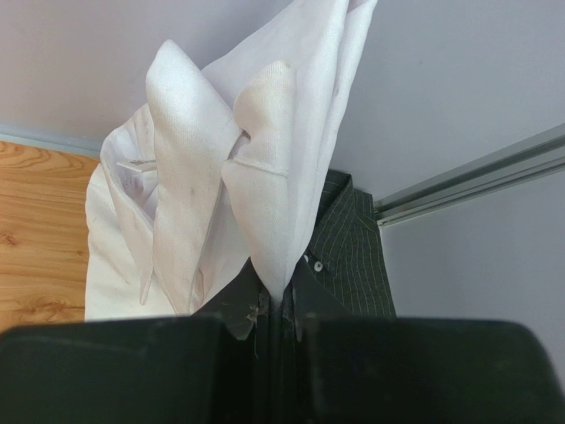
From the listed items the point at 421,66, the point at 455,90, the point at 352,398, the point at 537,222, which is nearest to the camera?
the point at 352,398

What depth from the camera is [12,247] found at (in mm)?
327

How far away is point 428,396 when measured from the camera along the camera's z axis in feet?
0.098

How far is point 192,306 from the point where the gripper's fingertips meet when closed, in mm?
53

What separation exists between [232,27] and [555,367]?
15.05 inches

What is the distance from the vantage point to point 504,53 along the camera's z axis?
0.841ft

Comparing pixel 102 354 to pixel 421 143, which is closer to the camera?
pixel 102 354

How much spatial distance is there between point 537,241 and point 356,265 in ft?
0.583

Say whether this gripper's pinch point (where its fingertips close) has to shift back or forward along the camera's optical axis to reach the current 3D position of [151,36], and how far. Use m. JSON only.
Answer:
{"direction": "forward", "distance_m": 0.083}

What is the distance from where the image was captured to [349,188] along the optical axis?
1.410 ft

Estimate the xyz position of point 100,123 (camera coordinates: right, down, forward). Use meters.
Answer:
(-0.161, -0.078, 0.333)

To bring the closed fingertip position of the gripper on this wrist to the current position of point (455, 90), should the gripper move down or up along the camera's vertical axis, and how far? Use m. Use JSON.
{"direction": "up", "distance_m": 0.112}

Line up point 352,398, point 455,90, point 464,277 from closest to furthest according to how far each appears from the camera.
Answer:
point 352,398
point 455,90
point 464,277

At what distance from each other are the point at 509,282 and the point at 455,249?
7.2cm

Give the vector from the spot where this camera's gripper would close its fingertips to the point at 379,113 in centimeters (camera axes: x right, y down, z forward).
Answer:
(8.4, -10.1, 17.7)

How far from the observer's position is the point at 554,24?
232 millimetres

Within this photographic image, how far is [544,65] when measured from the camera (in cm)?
26.9

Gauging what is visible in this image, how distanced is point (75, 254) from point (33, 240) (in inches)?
1.43

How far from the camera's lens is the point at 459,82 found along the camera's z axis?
0.287 metres

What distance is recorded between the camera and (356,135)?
1.186ft

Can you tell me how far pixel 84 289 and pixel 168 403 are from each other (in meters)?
0.361

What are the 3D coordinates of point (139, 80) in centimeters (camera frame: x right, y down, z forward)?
(-10.4, -9.6, 27.5)

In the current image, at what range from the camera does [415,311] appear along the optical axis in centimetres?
47.0

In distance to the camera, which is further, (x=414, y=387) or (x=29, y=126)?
(x=29, y=126)

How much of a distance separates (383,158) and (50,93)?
1.024ft

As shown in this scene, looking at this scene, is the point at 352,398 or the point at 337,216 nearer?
the point at 352,398

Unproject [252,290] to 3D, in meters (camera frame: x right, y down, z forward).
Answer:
(-0.008, 0.020, 0.098)
